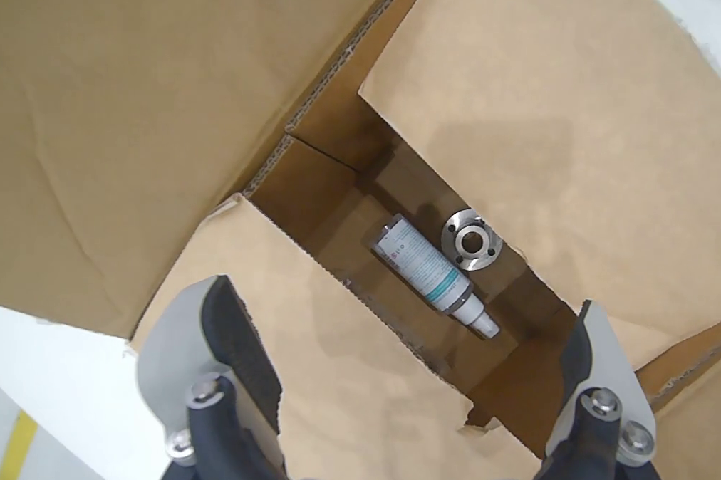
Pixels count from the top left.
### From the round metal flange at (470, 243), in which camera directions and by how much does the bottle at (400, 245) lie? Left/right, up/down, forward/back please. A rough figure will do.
Left 65 mm, down 6 mm, back 29 mm.

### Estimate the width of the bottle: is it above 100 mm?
No.

